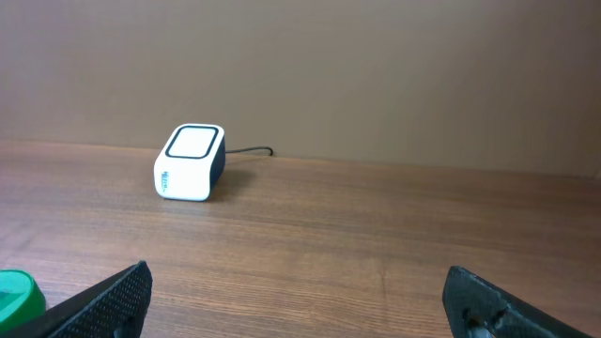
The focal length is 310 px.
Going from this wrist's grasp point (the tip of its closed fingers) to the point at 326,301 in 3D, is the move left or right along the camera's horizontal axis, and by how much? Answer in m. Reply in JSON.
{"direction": "right", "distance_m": 0.030}

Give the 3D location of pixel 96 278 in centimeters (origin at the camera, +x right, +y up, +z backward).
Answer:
(-22.1, -12.1, -33.1)

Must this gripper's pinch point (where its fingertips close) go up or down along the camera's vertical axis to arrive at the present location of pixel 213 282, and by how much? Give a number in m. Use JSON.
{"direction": "down", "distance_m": 0.089}

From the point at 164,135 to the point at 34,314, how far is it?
1.586ft

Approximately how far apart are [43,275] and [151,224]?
12.4 centimetres

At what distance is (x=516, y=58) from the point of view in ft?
1.684

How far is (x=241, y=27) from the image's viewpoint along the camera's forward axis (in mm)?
541

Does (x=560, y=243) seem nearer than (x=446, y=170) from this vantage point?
Yes

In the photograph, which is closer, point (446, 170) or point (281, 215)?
point (281, 215)

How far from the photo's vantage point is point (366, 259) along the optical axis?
0.368 meters

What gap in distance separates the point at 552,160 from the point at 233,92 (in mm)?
633

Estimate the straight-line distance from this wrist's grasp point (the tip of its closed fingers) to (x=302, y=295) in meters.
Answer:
0.243

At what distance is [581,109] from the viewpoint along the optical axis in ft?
1.761

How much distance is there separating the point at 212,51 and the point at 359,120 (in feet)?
1.003

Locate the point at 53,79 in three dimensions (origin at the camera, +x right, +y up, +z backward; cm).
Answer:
(-50.3, 18.3, -62.2)

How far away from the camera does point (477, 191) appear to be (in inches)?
20.76

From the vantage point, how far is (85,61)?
599 mm

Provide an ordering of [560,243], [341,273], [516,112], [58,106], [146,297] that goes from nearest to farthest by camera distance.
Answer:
1. [146,297]
2. [341,273]
3. [560,243]
4. [516,112]
5. [58,106]

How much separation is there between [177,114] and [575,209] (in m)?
0.728

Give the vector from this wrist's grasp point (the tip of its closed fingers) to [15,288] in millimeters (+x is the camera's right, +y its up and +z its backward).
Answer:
(-199, -51, -119)

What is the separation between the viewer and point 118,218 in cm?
43.2

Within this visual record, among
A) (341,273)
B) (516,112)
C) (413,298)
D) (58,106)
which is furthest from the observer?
(58,106)

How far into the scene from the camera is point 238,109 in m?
0.609

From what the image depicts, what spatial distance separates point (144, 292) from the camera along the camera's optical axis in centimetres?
9.1

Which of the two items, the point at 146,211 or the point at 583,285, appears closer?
the point at 583,285

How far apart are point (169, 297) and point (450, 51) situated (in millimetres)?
557

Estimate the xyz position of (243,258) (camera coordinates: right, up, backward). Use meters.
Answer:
(-0.065, -0.109, -0.365)
